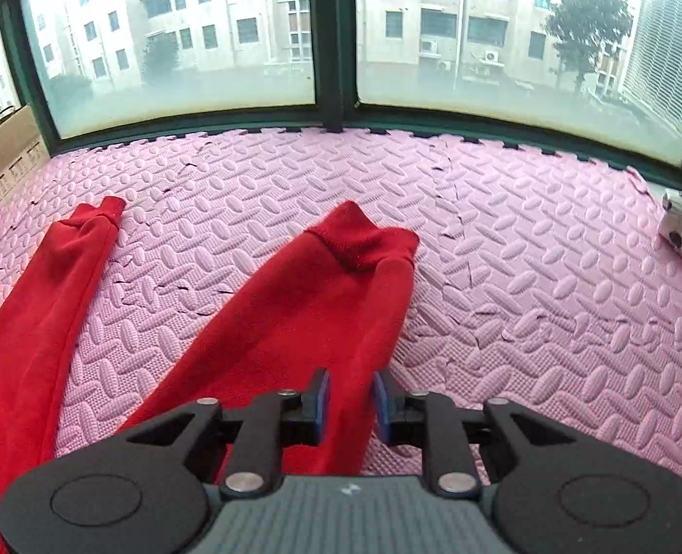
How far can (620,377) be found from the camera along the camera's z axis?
0.597 feet

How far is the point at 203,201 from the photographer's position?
0.34 meters

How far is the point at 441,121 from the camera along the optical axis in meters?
0.44

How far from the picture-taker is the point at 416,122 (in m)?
0.44

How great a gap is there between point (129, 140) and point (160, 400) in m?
0.50

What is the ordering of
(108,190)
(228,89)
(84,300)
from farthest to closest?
1. (228,89)
2. (108,190)
3. (84,300)

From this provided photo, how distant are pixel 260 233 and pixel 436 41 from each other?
1.091 ft

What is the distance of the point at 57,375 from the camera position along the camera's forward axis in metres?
0.20

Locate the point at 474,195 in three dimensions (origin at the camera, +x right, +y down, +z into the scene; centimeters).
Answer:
(12.6, -7.8, 32.3)

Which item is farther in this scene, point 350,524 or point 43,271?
point 43,271

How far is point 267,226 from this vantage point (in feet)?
0.99

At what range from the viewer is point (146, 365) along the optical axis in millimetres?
211

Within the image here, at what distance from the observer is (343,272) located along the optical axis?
0.24 metres

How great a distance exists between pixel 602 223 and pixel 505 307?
0.590 feet

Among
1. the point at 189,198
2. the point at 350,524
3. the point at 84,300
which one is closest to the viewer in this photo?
the point at 350,524

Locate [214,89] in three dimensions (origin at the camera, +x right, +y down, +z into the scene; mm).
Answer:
(-190, -281, 468)

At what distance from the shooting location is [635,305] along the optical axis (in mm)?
220

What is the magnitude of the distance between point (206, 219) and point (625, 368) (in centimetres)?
36.0

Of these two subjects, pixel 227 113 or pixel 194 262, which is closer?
pixel 194 262

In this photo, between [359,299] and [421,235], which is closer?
[359,299]

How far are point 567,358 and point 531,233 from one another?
0.416 feet

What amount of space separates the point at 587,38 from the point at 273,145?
442 mm

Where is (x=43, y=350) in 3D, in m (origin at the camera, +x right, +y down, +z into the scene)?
(-0.224, 0.053, 0.200)
